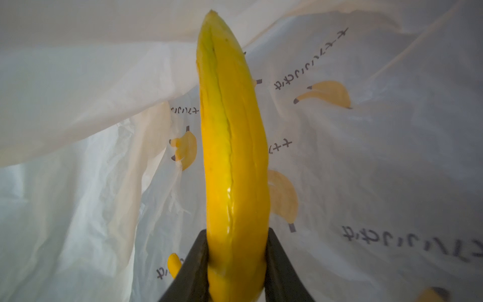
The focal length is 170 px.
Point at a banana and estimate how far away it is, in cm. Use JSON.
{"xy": [233, 143], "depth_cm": 7.3}
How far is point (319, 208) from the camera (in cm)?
16.2
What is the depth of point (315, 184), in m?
0.171
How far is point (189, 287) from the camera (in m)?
0.065
